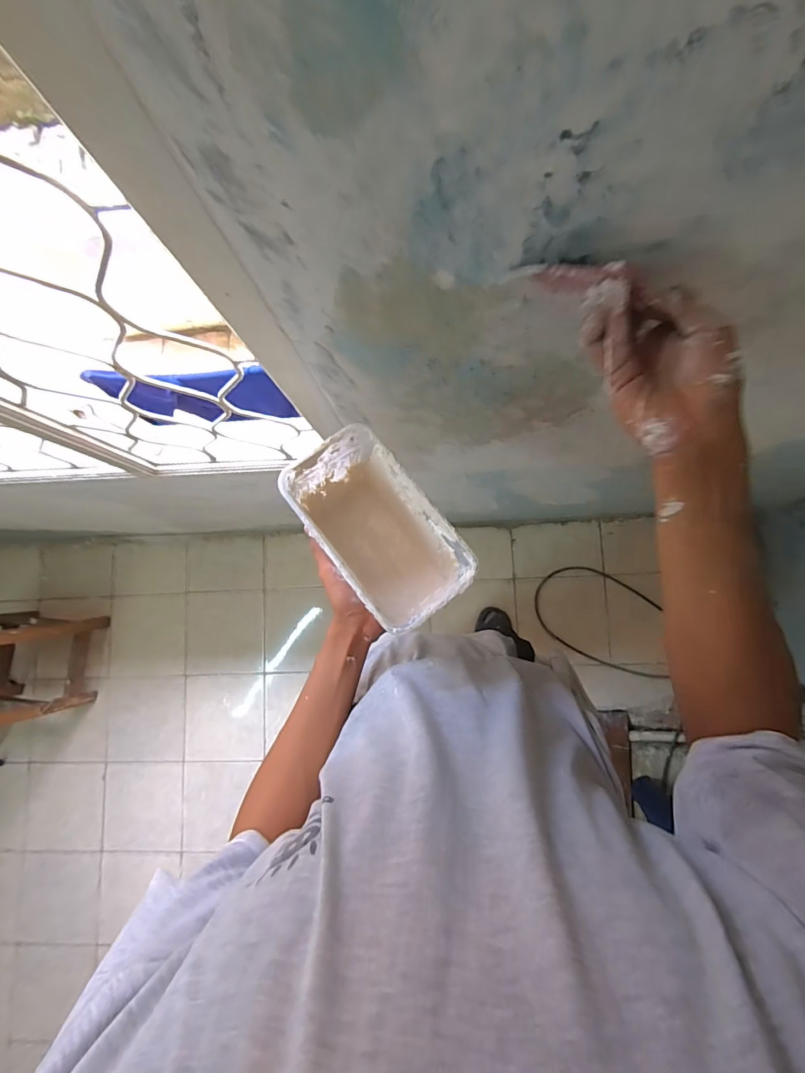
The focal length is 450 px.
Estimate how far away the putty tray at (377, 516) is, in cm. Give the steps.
Edges: (315, 449), (442, 608)
Real span: about 22.7 cm
Span in the image = sqrt((442 - 315)^2 + (608 - 449)^2) = 203 px
Depth = focal length * real span / span in the image = 450 * 22.7 / 203 = 50.3 cm
